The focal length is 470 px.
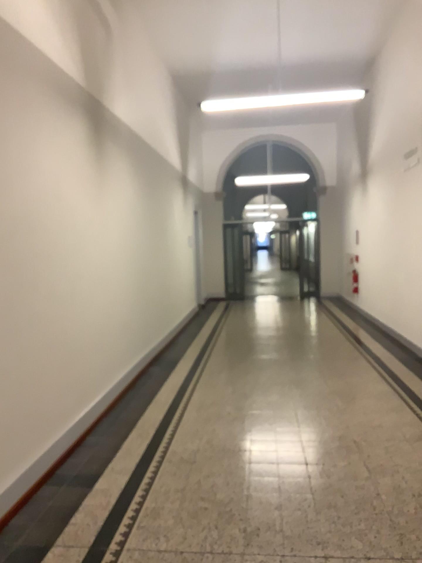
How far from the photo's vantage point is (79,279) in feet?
12.9

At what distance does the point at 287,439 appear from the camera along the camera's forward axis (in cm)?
366

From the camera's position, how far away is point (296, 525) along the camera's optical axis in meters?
2.57

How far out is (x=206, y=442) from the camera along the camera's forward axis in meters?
3.68

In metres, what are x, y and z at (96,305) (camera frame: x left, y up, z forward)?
(1.05, -0.28, 4.38)

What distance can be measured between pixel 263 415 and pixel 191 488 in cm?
134

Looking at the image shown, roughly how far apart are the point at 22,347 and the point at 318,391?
2.99 meters

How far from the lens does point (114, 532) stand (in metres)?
2.56

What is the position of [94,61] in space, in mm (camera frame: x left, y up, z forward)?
(1102, 2037, 4492)

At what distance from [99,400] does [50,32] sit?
3082 millimetres

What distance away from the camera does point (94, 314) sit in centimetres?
431

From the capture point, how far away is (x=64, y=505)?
282cm

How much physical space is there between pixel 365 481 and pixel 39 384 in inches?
87.6

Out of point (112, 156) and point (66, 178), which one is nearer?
point (66, 178)

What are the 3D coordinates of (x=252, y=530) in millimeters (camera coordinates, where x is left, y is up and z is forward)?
(-231, -1377, 2549)

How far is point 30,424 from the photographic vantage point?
3043mm

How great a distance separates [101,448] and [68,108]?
2719 millimetres

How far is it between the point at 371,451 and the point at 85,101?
12.3ft

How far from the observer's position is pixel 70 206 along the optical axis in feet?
12.5
